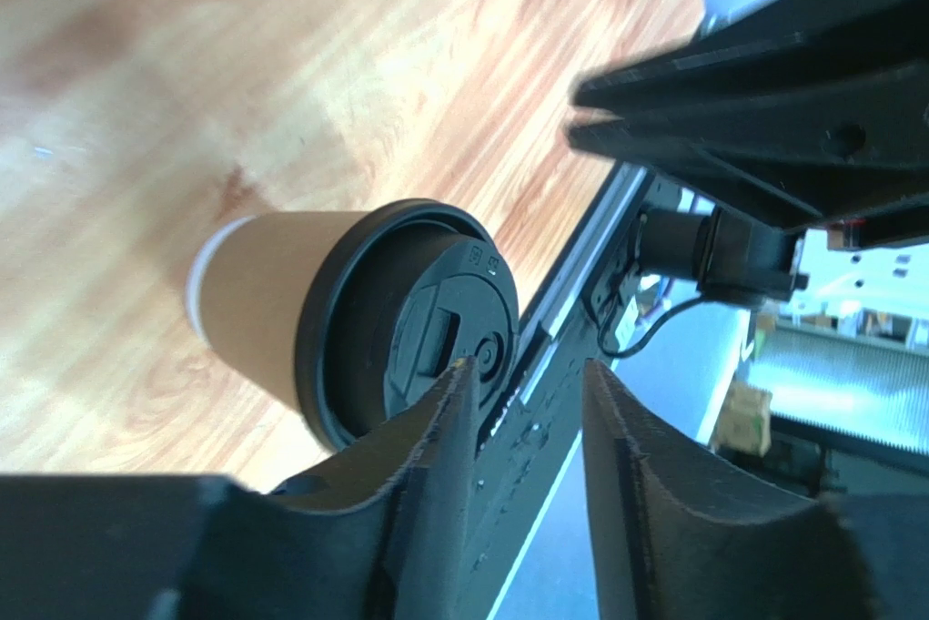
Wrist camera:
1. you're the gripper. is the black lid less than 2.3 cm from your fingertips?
No
